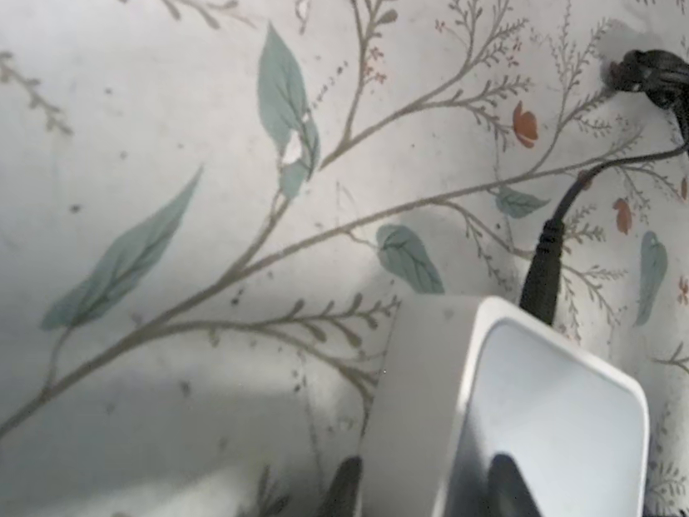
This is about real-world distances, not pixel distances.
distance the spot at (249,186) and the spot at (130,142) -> 0.8 inches or so.
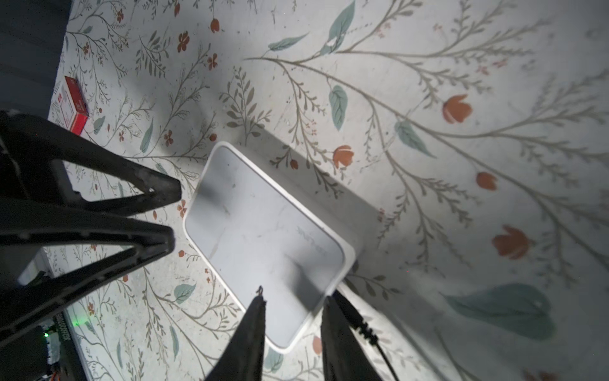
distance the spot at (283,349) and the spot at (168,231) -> 3.1 inches or so.
